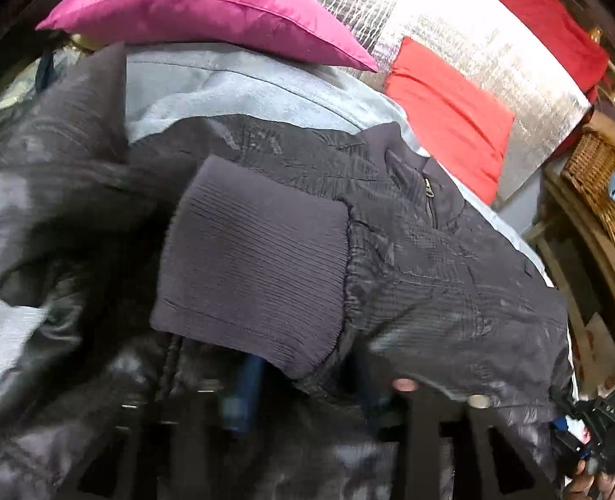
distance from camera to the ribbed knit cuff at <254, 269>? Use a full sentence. From the lens, the ribbed knit cuff at <254, 269> is about 3.8 inches away.
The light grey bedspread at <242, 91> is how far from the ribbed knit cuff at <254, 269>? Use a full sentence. Between the ribbed knit cuff at <254, 269> and the light grey bedspread at <242, 91>, the distance is 9.5 inches.
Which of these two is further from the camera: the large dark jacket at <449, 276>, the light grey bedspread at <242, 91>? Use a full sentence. Given the large dark jacket at <449, 276> and the light grey bedspread at <242, 91>, the farther one from the lens is the light grey bedspread.
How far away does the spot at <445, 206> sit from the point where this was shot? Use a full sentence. From the viewpoint of this photo, the spot at <445, 206> is 10.3 inches away.
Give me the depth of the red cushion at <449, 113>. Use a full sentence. Looking through the camera, the red cushion at <449, 113> is about 19.2 inches away.
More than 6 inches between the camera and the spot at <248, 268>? no
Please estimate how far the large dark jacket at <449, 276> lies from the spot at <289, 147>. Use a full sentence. The vector from the large dark jacket at <449, 276> to the spot at <289, 147> has a length of 6.7 inches.
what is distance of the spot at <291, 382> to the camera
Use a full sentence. In camera coordinates, the spot at <291, 382> has a depth of 3.8 inches.
